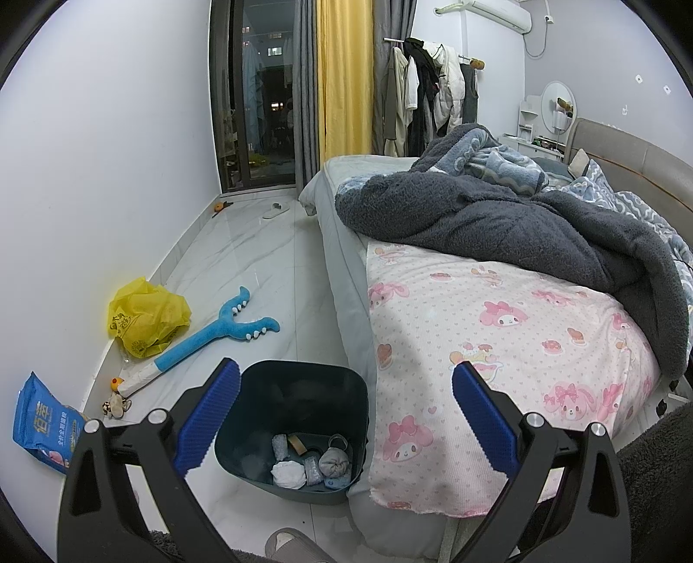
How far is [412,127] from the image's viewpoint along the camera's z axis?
1691mm

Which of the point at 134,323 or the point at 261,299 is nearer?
the point at 134,323

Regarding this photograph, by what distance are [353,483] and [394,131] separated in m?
1.977

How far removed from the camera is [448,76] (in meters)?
1.452

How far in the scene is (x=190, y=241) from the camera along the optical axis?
148.1cm

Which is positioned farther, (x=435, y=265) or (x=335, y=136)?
(x=335, y=136)

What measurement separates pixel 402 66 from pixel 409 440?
2056 mm

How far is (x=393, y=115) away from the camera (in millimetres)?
1590

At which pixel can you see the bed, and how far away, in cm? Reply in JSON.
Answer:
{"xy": [498, 338], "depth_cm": 25.7}

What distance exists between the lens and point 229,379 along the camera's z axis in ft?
0.326

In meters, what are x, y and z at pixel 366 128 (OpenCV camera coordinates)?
(0.163, -1.221, 1.787)

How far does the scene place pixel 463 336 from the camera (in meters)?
0.268

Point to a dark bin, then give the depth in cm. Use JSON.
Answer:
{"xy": [299, 433], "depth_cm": 58.6}

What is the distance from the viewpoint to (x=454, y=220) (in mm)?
407

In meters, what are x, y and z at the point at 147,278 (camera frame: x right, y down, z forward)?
(-0.927, -0.043, 1.004)

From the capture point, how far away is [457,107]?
5.332 feet

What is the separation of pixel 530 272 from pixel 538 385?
0.819 ft

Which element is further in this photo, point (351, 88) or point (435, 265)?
point (351, 88)

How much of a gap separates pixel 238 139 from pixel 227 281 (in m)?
1.554
